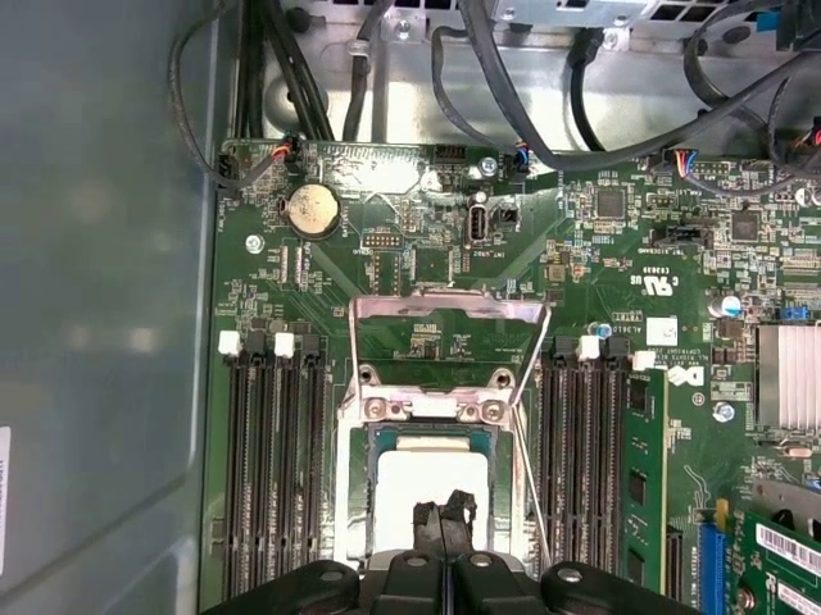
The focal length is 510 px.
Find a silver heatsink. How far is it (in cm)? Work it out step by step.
Position in the image: (788, 349)
Edges: (789, 326), (789, 428)
Apparent size = 428 − 326 = 102 px
Real size ≈ 4.1 cm
Distance = focal length × real size / apparent size = 510 × 4.1 / 102 = 20.5 cm
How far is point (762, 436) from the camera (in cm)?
21.0
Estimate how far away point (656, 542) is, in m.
0.178
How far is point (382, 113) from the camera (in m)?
0.226
